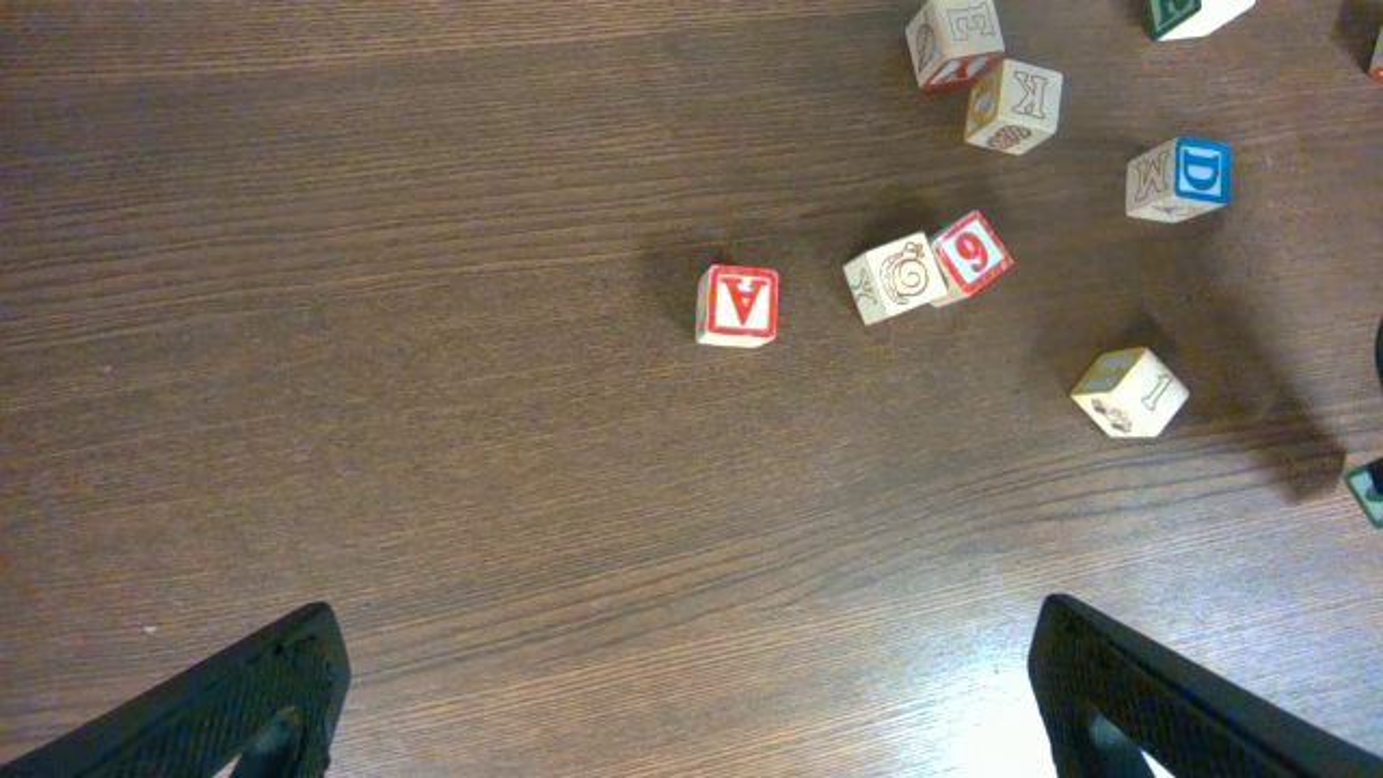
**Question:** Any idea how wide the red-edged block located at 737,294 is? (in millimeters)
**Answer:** 33 mm wide.

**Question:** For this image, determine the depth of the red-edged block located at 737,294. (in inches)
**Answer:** I'd estimate 11.6 in.

